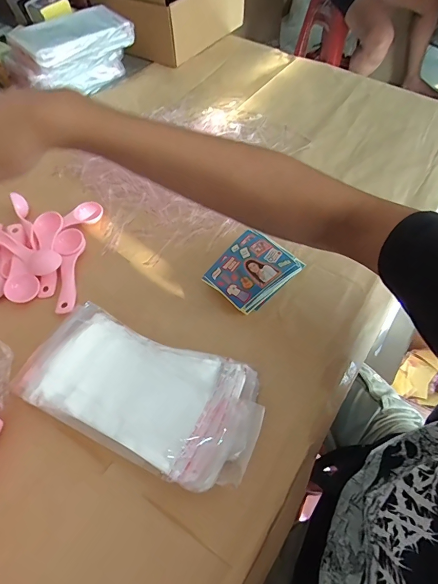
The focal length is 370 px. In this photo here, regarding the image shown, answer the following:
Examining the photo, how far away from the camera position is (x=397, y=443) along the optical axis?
371 millimetres

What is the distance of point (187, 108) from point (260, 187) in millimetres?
424

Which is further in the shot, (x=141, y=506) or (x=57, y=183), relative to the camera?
(x=57, y=183)

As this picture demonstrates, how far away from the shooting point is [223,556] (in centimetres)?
28.8

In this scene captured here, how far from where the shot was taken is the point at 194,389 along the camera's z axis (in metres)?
0.331

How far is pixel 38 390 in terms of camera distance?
328mm

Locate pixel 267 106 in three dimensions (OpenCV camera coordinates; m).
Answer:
(0.082, -0.311, 0.621)

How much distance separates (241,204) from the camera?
0.306 m

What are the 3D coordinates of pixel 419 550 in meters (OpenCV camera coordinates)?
(0.139, 0.180, 0.250)

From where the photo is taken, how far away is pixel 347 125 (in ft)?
1.999

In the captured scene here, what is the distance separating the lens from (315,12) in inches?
76.13

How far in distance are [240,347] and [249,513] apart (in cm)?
14.8

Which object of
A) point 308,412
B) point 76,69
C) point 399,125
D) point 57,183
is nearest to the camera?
point 308,412

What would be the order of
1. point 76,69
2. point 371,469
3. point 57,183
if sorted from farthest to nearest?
point 76,69, point 57,183, point 371,469

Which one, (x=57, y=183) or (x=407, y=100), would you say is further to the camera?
(x=407, y=100)

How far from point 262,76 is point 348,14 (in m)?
1.489

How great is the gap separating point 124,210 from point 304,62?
503 millimetres

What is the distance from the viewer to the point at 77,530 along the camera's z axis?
318 mm

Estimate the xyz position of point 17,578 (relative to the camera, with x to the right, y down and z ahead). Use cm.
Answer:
(-16.5, 23.5, 30.3)

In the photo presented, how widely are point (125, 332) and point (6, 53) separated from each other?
0.581 meters

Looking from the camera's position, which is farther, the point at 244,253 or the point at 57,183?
the point at 57,183

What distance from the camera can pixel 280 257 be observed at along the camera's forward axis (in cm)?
42.5

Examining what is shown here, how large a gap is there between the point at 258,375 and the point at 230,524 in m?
0.127
